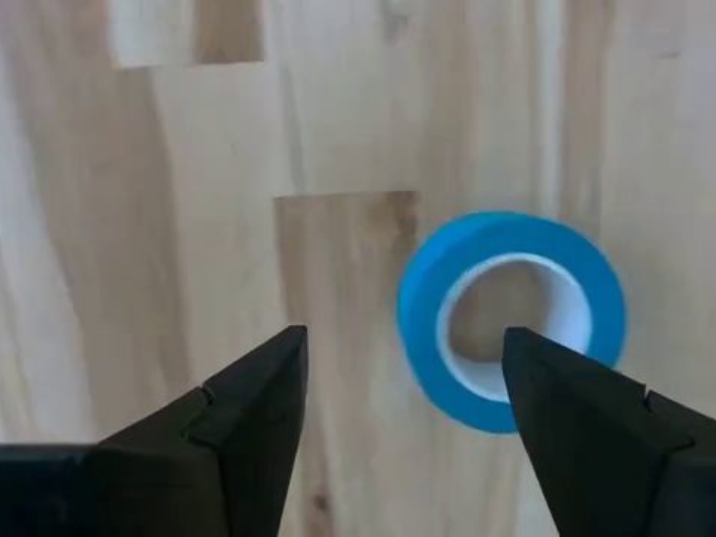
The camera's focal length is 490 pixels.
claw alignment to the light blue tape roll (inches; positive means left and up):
(-0.9, +0.7)
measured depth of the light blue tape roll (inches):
5.2
